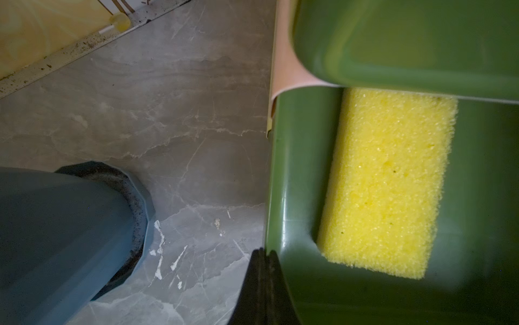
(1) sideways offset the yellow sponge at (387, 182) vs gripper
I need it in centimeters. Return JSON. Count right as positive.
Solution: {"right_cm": 8.5}
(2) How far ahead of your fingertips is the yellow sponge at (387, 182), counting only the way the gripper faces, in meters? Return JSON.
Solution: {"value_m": 0.039}
